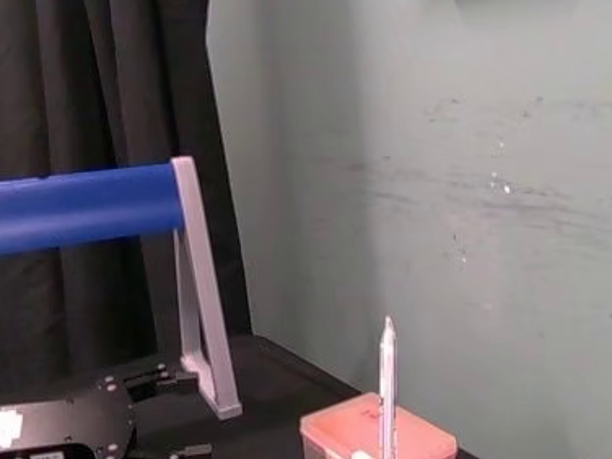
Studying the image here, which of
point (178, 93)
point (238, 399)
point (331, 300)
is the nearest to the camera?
point (238, 399)

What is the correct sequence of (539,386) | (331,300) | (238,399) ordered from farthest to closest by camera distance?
(331,300) → (539,386) → (238,399)

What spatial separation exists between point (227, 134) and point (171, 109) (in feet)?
1.821

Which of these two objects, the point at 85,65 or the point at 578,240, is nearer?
the point at 578,240

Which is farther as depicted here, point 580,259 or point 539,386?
point 539,386

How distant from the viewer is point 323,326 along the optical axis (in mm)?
1343

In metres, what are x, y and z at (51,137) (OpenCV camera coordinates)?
(-0.441, -0.158, 1.147)

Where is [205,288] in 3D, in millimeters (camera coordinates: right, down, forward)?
(-107, 65, 694)

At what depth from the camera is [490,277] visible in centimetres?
89.1

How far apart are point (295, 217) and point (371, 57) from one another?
422 mm

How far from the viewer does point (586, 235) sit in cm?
74.2

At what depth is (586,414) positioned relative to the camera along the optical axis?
2.568 ft

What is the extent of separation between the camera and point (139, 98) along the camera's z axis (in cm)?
99.4

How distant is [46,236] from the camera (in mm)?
636

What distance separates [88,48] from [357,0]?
46.7 cm

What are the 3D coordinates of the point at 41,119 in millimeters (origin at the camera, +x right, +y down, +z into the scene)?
(-472, -195, 1185)

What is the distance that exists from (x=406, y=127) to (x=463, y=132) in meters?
0.124

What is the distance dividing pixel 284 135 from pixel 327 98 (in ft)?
0.616

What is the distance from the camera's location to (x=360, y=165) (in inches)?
44.19

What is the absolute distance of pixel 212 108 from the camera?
104.6 cm

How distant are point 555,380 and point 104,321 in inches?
30.63

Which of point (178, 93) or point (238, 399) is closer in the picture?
point (238, 399)

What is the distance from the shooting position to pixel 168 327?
41.85 inches
